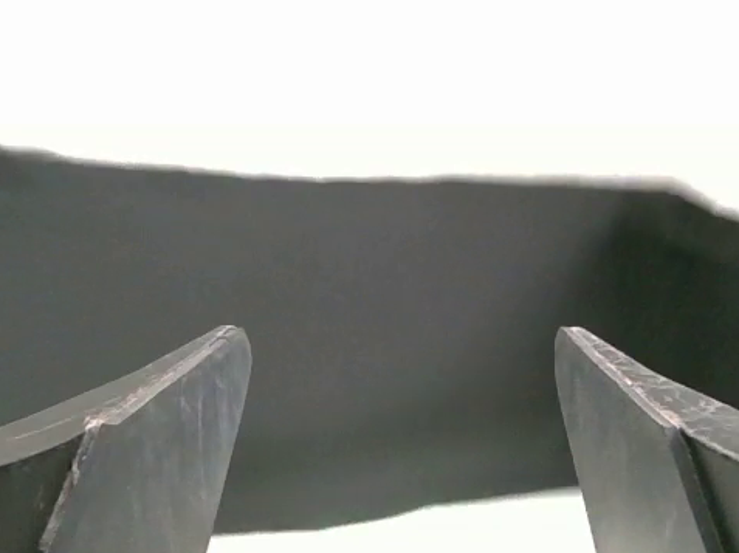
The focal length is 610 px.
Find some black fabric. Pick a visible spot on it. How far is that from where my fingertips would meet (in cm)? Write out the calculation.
Where the fingertips would meet: at (398, 338), depth ≈ 14.9 cm
Black fabric: at (403, 309), depth ≈ 41.9 cm
Ahead = object depth - fingertip depth = 41.9 - 14.9 = 27.0 cm
Right of the fingertips ≈ -0.7 cm
Down from the fingertips ≈ 0.9 cm
Total distance = √(ahead² + right² + down²) = √(27.0² + (-0.7)² + 0.9²) = 27.0 cm
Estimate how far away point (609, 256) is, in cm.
49.6
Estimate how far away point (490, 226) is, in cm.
45.3
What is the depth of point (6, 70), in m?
0.32
